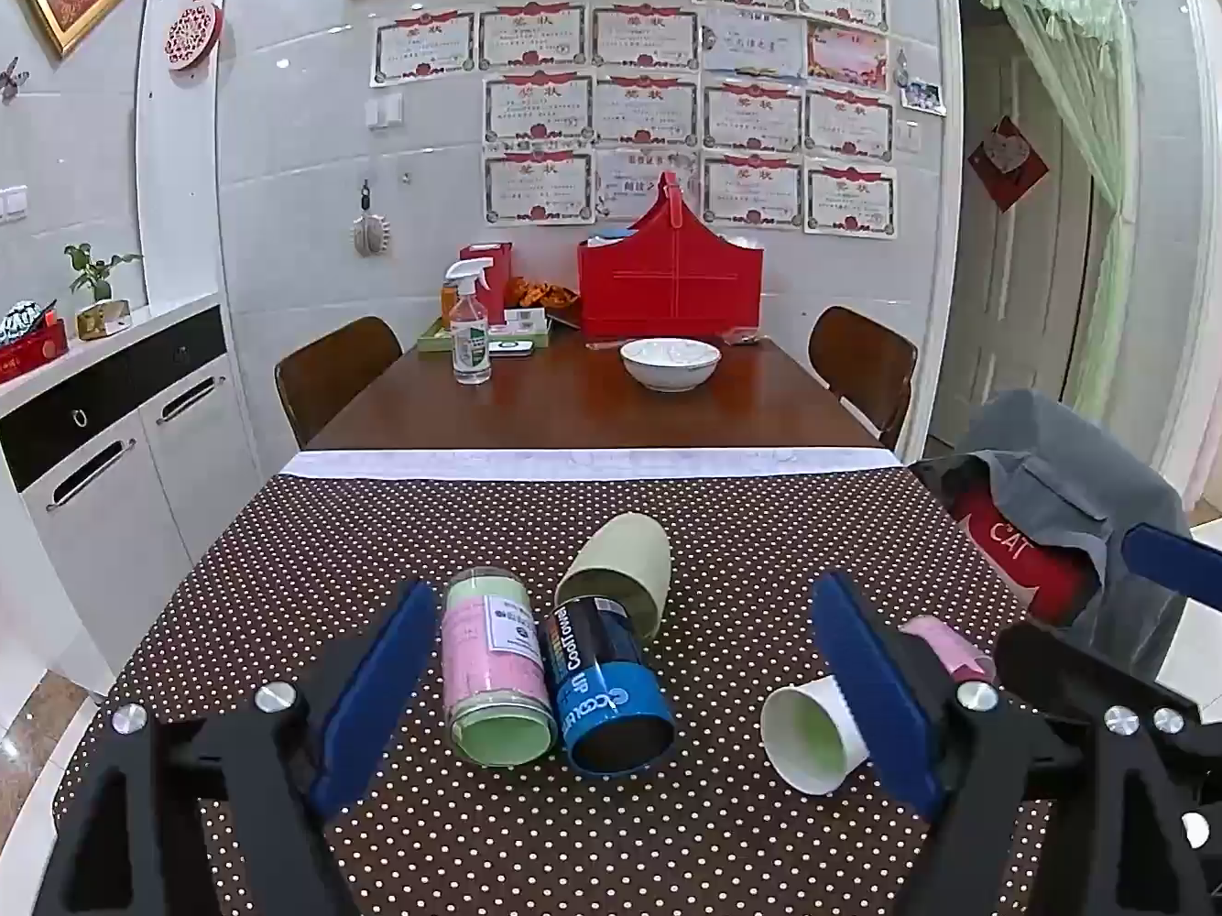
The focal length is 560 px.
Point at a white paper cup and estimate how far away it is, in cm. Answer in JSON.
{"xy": [812, 742], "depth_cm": 30.2}
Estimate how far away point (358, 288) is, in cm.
136.3
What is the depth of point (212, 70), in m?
1.035
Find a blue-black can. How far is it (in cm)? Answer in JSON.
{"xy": [615, 717], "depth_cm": 27.8}
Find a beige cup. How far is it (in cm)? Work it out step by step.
Pixel: (625, 564)
Opposite edges: (580, 552), (669, 587)
Size in pixels = √((669 − 580)² + (587 − 552)²) = 96 px
Physical size ≈ 7.0 cm
Depth = focal length × physical size / size in pixels = 560 × 7.0 / 96 = 40.8 cm
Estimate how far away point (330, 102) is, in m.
1.150
